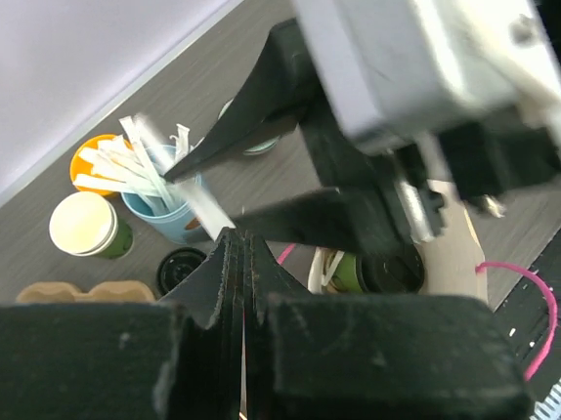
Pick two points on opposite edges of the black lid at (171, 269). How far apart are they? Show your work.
Real size ≈ 7.5 cm
Endpoints: (157, 283), (195, 249)
Apparent size = √((195 − 157)² + (283 − 249)²) = 51 px
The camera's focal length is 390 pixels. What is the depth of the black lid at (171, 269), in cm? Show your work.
Distance = focal length × real size ÷ apparent size = 390 × 7.5 ÷ 51 = 57.4 cm
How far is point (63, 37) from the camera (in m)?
0.610
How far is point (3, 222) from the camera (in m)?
0.682
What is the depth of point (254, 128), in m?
0.159
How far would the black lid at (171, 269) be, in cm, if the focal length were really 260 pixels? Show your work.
Distance = focal length × real size ÷ apparent size = 260 × 7.5 ÷ 51 = 38.2 cm
